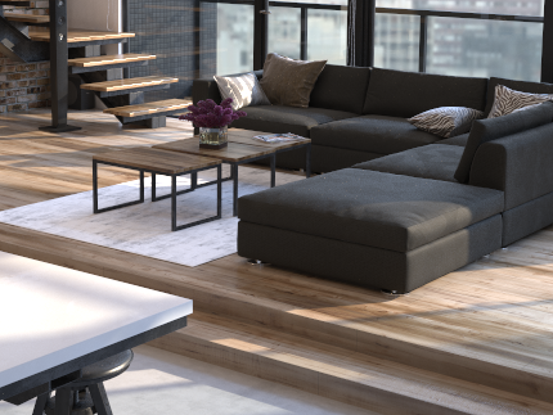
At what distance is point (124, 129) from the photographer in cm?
969

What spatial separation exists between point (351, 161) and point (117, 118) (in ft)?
9.77

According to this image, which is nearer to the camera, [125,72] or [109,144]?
[109,144]

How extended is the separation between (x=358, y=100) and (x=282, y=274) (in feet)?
9.98

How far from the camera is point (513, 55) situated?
8.23 metres

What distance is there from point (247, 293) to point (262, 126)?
2.92m

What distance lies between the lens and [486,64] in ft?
27.5

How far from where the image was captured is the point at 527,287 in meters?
5.45

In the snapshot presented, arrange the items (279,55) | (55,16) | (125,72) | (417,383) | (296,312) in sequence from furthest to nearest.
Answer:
(125,72)
(55,16)
(279,55)
(296,312)
(417,383)

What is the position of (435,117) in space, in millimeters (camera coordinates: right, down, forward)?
(1050, -594, 7477)

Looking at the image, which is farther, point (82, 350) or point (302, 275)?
point (302, 275)

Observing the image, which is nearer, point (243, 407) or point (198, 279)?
point (243, 407)

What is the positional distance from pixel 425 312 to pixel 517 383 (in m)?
0.72

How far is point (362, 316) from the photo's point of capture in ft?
16.5

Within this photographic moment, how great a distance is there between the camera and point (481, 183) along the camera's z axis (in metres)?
6.02

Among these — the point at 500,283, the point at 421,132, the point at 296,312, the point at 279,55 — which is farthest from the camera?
the point at 279,55

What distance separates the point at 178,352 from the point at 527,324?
154 centimetres

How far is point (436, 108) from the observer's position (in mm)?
7645

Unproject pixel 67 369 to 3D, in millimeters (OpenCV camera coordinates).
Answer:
(-476, 368, 2663)

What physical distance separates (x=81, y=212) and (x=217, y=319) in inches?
71.4

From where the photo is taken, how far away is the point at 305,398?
183 inches

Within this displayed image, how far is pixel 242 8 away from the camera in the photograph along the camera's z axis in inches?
380

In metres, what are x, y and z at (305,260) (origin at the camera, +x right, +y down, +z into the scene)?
(0.14, 0.25, 5.54)
